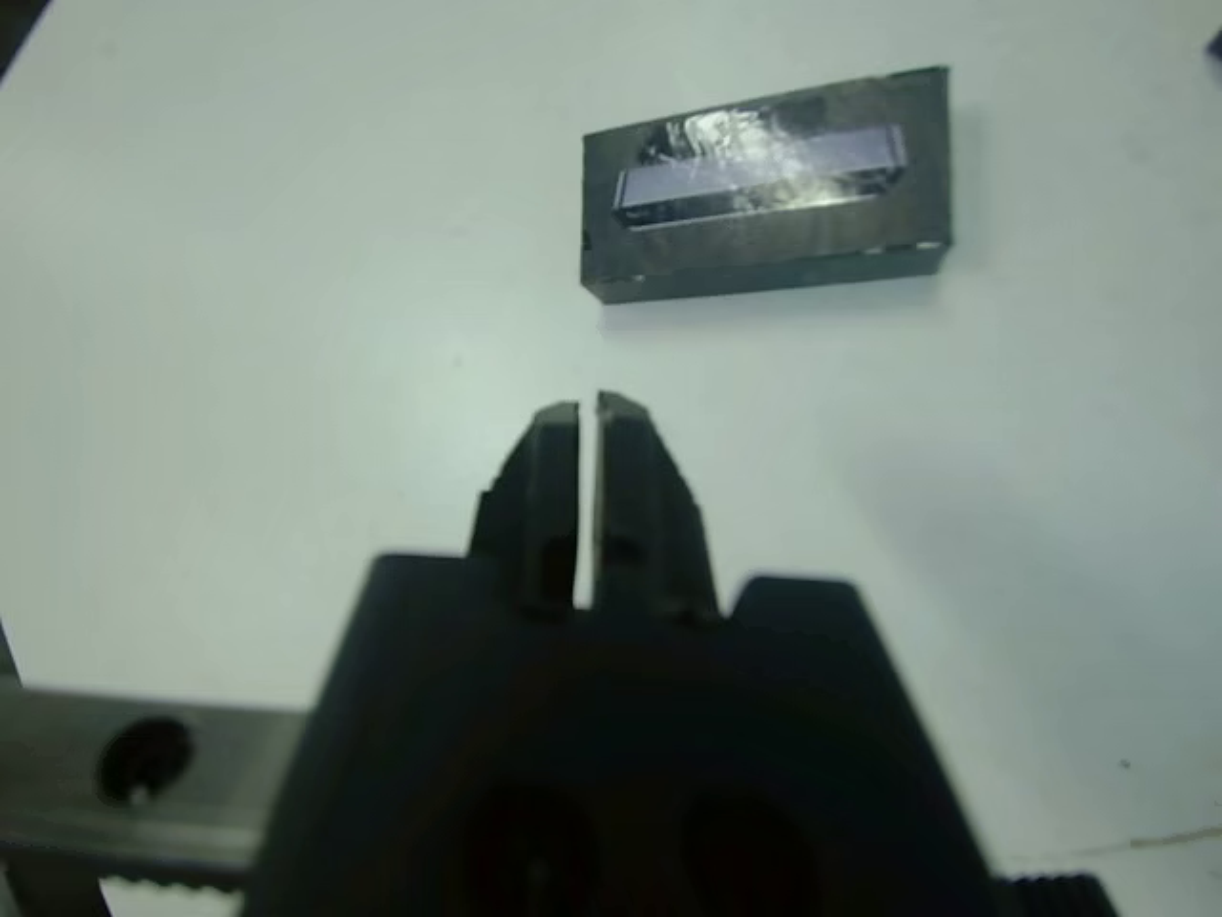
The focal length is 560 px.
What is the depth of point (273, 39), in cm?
30.5
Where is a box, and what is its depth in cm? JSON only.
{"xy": [808, 186], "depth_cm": 18.1}
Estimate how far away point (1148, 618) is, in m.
0.170
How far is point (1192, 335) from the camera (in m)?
0.168
